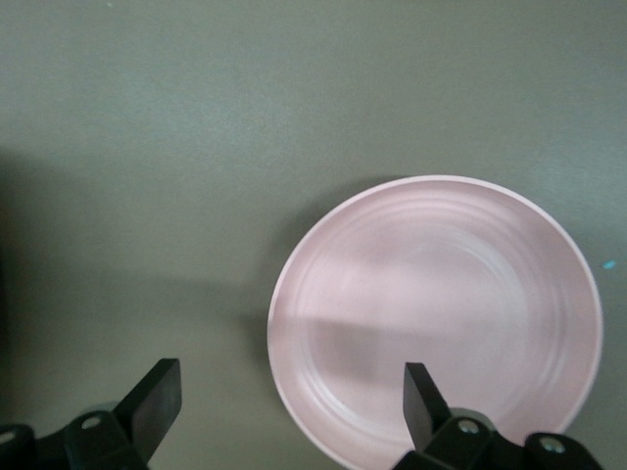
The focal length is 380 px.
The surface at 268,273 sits 25.4 centimeters from the camera.
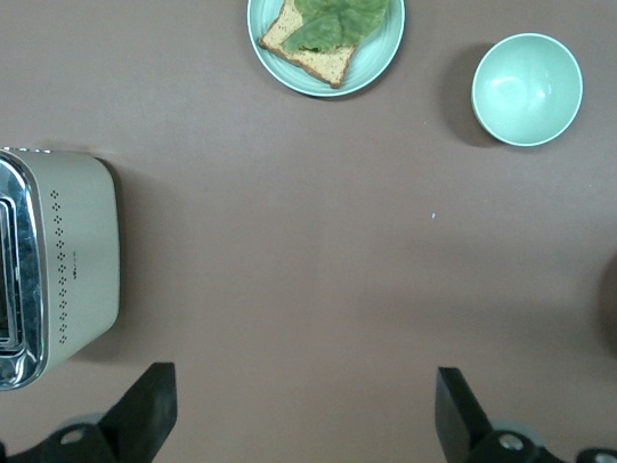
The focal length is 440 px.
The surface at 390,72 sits 57.5 centimeters from the camera.
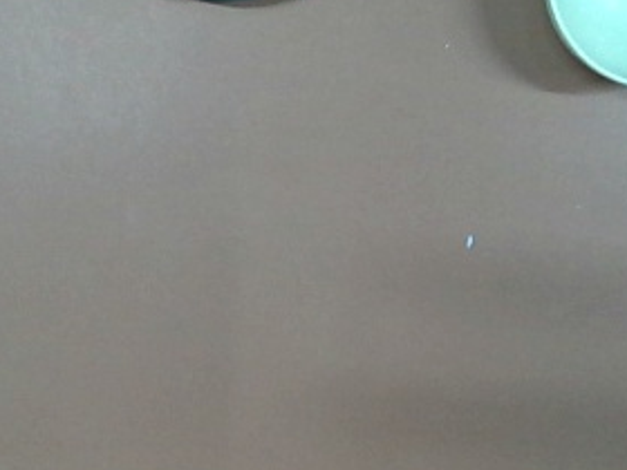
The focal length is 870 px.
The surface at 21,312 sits 56.8 centimeters from the camera.
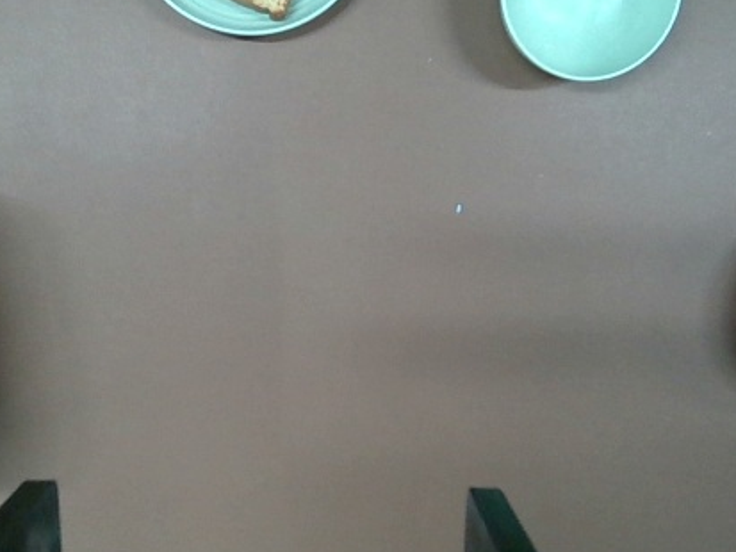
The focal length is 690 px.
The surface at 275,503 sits 62.7 centimeters from the camera.
